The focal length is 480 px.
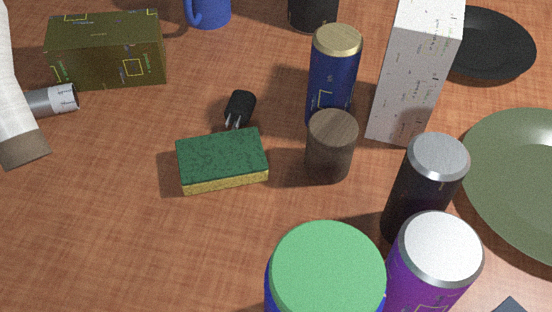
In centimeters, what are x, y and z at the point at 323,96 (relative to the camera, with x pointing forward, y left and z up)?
(52.6, -5.2, 6.5)

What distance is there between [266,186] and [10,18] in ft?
1.571

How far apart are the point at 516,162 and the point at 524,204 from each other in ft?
0.191

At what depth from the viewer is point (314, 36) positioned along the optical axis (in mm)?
493

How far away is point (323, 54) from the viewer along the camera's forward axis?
0.483m

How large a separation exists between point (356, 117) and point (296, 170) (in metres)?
0.115

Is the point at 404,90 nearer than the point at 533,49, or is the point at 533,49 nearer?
the point at 404,90

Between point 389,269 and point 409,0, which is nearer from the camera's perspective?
point 389,269

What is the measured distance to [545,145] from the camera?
577 millimetres

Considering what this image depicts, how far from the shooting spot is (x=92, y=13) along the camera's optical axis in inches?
23.90

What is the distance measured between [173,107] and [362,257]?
361 mm

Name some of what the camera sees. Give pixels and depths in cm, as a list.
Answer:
- box (415, 64): 47.9 cm
- jar (324, 279): 32.2 cm
- can (424, 180): 39.5 cm
- plate (493, 46): 68.8 cm

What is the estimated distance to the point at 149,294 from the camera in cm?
46.0

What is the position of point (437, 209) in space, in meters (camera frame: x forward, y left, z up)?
(0.425, -0.144, -0.047)

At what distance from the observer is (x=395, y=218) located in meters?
0.458

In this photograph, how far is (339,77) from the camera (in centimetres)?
50.1

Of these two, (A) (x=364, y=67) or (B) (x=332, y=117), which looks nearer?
(B) (x=332, y=117)

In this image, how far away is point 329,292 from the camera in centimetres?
31.7
